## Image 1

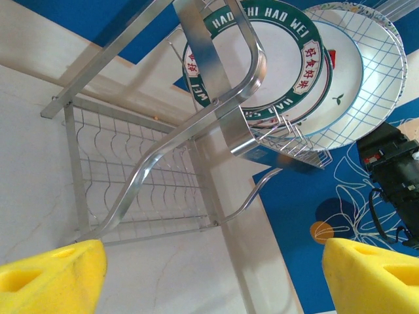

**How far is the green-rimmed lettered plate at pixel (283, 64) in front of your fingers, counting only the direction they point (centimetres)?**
28.0

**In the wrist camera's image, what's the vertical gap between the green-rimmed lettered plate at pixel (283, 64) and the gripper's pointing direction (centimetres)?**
up 3.6

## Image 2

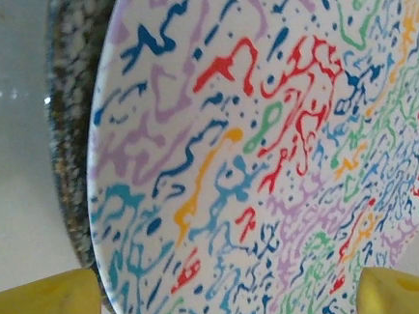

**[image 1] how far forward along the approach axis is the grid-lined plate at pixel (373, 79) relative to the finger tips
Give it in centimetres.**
33.8

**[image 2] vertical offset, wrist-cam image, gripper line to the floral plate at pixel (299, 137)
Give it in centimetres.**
up 1.4

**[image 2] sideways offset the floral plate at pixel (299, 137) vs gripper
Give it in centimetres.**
right 2.6

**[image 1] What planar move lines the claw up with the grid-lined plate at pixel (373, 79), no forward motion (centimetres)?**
right 24.8, up 1.0

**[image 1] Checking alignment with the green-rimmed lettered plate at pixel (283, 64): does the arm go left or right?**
right

